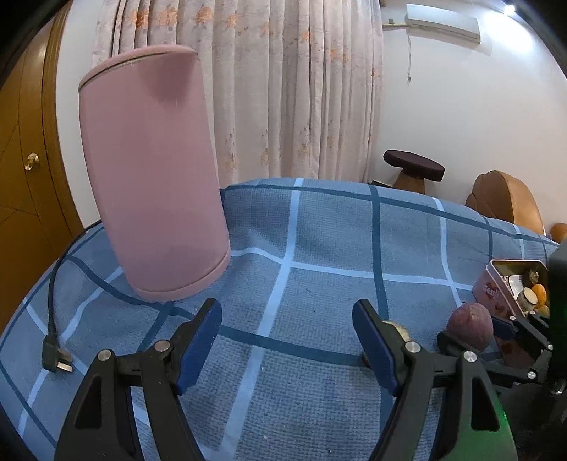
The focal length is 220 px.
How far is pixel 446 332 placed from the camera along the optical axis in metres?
0.14

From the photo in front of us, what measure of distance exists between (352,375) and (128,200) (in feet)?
0.72

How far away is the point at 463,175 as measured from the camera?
1.72 metres

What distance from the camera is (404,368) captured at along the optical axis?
5.9 centimetres

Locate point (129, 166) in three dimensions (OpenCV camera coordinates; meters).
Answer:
(-0.113, -0.049, 0.127)

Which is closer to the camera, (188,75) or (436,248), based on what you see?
(188,75)

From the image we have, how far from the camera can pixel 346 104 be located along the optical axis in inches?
60.36

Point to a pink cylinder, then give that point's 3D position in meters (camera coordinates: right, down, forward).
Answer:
[152, 174], at (-0.098, -0.044, 0.139)

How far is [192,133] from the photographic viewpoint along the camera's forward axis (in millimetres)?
152

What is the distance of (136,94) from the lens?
102mm

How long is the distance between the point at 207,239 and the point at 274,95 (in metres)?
1.06

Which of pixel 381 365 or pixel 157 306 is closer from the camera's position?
pixel 381 365

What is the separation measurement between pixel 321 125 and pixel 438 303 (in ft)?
4.57

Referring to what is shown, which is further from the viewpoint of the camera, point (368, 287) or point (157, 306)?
point (368, 287)

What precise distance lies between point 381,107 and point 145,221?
8.568 ft

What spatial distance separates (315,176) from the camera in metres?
1.47

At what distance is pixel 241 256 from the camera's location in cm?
24.8

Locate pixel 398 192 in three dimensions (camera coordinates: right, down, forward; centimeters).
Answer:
(16.2, -5.6, 27.7)
